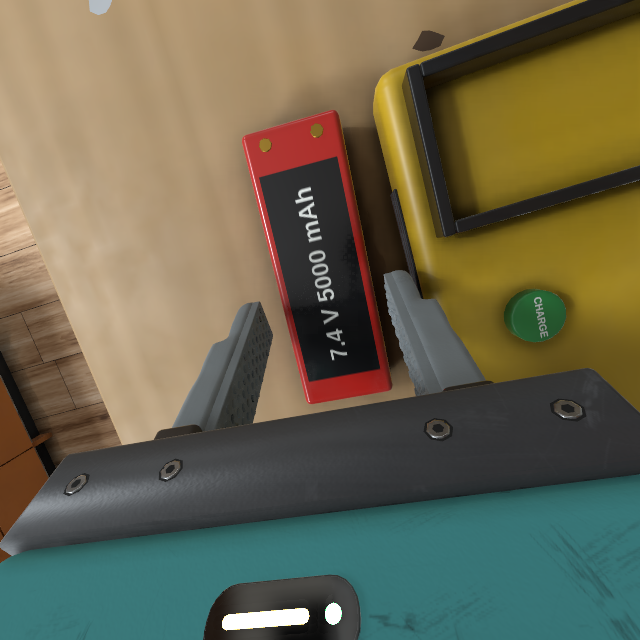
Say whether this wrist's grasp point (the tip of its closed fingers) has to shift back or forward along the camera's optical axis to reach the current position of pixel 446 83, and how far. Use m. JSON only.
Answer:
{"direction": "back", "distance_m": 0.024}

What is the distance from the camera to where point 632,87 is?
0.124 metres

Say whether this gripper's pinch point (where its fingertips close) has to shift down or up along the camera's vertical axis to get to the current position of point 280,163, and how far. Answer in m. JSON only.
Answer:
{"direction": "up", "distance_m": 0.065}

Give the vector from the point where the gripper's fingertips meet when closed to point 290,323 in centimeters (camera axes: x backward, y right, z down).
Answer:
(-1.3, -1.7, 0.8)

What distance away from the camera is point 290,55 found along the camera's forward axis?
163 mm

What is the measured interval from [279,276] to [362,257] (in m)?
0.041

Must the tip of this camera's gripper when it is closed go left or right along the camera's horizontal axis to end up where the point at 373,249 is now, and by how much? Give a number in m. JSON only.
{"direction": "right", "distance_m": 0.026}

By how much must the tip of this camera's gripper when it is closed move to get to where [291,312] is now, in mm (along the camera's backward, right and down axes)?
(-11, -17, 3)

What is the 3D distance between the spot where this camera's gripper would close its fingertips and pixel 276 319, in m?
0.047

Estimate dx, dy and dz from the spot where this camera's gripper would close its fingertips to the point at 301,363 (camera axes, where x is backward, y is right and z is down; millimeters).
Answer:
(-16, -12, 29)

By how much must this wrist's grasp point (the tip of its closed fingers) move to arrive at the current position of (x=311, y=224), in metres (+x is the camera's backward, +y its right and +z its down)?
(-0.002, -0.006, -0.038)

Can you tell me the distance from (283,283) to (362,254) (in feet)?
0.132

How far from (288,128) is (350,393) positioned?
0.128 metres

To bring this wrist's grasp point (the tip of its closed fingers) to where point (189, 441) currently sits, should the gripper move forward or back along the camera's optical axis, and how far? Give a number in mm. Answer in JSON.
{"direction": "back", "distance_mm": 84}

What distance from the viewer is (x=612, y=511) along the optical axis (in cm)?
4.0

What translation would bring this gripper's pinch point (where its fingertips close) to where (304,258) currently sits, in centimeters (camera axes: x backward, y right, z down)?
(-0.6, -1.0, -2.3)

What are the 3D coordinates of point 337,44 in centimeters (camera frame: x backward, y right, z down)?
(-16.1, 0.8, -13.3)

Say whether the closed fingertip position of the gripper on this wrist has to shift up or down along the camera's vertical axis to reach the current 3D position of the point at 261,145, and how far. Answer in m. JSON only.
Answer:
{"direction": "up", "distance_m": 0.072}

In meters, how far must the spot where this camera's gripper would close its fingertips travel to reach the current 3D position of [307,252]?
0.027

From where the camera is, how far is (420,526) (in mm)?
44
